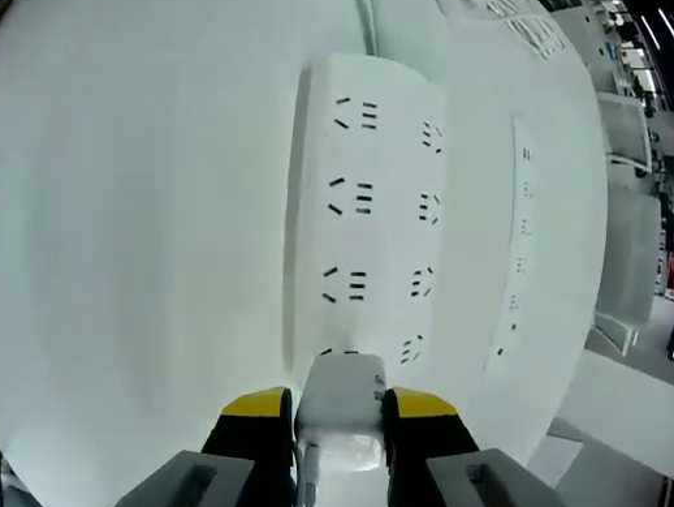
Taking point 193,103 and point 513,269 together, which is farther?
point 513,269

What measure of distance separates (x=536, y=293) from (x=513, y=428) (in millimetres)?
292

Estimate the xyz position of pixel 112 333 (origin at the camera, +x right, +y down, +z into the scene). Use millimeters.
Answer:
(-136, 45, 120)

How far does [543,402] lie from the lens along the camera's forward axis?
0.413 metres

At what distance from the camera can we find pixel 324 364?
12.4 centimetres

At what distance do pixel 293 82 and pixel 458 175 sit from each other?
0.469ft

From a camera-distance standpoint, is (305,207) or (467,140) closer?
(305,207)

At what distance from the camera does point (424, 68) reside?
17.7 cm

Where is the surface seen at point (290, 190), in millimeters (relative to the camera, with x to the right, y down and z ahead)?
(-26, -36, 152)

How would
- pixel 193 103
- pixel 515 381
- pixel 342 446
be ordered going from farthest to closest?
pixel 515 381, pixel 193 103, pixel 342 446

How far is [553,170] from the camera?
27.9 centimetres

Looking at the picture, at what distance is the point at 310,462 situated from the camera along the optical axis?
0.076 m

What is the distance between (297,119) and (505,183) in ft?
0.675

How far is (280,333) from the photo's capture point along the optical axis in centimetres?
16.3

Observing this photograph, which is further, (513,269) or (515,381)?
(515,381)

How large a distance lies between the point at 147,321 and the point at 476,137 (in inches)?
11.19

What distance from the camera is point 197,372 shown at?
144mm

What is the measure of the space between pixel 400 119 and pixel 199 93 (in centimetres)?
11.5

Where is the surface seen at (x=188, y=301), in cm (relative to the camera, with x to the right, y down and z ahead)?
(-8.5, 2.6, 13.9)

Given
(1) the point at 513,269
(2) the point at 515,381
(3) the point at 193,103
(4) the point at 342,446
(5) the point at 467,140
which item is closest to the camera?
(4) the point at 342,446

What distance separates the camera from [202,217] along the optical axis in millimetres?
137

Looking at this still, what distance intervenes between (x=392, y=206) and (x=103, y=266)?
167mm

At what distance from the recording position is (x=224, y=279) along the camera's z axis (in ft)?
0.478
